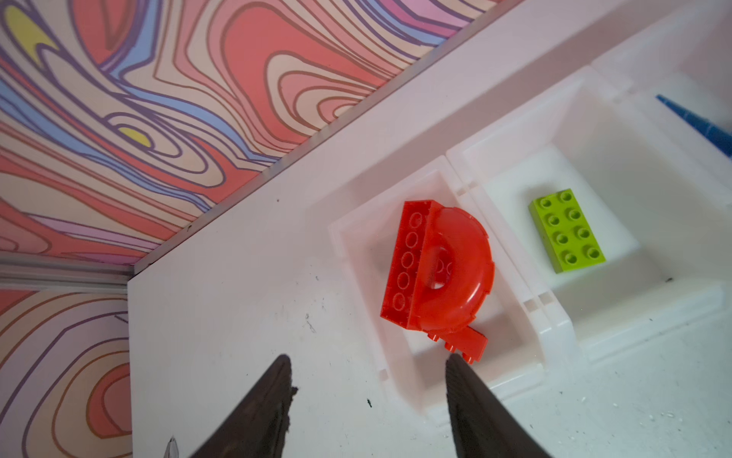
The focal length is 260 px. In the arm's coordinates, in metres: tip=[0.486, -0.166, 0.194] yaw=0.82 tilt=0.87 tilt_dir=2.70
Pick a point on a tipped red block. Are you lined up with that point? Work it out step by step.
Tipped red block: pixel (408, 258)
Going straight down, the gripper lands at: (427, 341)
Offset right in the image ~ -0.001 m
Offset up in the image ~ 0.064 m
Image right, in the arm's axes = (cos(yaw), sin(yaw)) = (cos(0.82), sin(0.82)) = (0.682, 0.731)
Image up, in the arm's axes = (-sin(yaw), cos(yaw)) = (-0.731, 0.682)
Move = offset right * image right + offset up * image up = -0.001 * (0.682, 0.731) + 0.064 * (-0.731, 0.682) = (-0.047, 0.043) m
Goal = tip + move = (0.486, -0.166) + (-0.047, 0.043) = (0.439, -0.123) m
Distance to move = sqrt((-0.047)**2 + 0.043**2) = 0.064 m
Lined up (within 0.02 m)? 0.064 >= 0.02, so no
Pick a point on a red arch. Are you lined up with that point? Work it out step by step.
Red arch: pixel (456, 262)
Going straight down, the gripper lands at: (427, 341)
Offset right in the image ~ 0.036 m
Offset up in the image ~ 0.054 m
Image right, in the arm's axes = (cos(yaw), sin(yaw)) = (cos(0.82), sin(0.82)) = (0.682, 0.731)
Image up, in the arm's axes = (-sin(yaw), cos(yaw)) = (-0.731, 0.682)
Move = offset right * image right + offset up * image up = 0.036 * (0.682, 0.731) + 0.054 * (-0.731, 0.682) = (-0.015, 0.063) m
Goal = tip + move = (0.486, -0.166) + (-0.015, 0.063) = (0.471, -0.103) m
Distance to move = sqrt((-0.015)**2 + 0.063**2) = 0.065 m
Lined up (within 0.02 m)? 0.065 >= 0.02, so no
